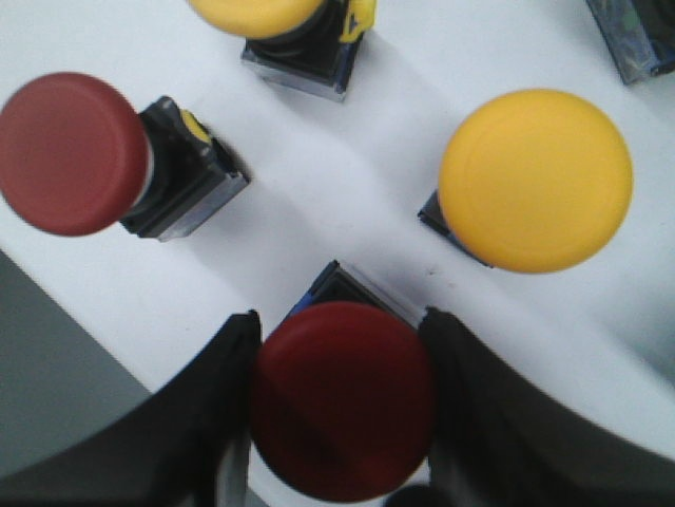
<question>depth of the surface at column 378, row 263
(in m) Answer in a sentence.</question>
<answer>Relative to the camera, the surface at column 378, row 263 sits at a depth of 0.185 m.</answer>
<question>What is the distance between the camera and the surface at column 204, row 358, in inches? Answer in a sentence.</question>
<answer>The camera sees the surface at column 204, row 358 at a depth of 3.9 in.</answer>
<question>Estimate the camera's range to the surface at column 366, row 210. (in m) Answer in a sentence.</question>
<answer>The surface at column 366, row 210 has a depth from the camera of 0.185 m.</answer>
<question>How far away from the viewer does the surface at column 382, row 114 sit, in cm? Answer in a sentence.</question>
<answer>From the viewpoint of this photo, the surface at column 382, row 114 is 18.4 cm away.</answer>
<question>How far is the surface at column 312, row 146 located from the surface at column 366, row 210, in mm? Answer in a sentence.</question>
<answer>Measured point to point, the surface at column 312, row 146 and the surface at column 366, row 210 are 31 mm apart.</answer>
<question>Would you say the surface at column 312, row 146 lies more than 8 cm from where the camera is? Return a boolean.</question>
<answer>True</answer>
